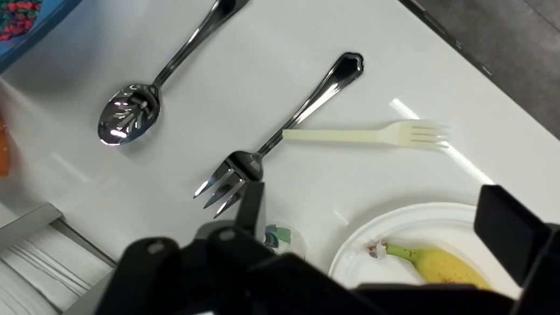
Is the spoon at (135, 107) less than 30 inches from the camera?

yep

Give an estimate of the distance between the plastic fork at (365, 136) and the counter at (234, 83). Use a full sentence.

The estimated distance from the counter at (234, 83) to the plastic fork at (365, 136) is 5.4 inches.

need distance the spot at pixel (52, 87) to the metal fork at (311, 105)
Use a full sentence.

The distance from the spot at pixel (52, 87) to the metal fork at (311, 105) is 11.2 inches.

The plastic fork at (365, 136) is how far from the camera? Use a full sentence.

In camera coordinates, the plastic fork at (365, 136) has a depth of 14.4 inches.

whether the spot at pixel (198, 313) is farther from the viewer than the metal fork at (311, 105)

nope

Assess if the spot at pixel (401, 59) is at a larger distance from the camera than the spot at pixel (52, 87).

nope

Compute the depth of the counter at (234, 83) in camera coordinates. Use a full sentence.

The depth at the counter at (234, 83) is 15.1 inches.

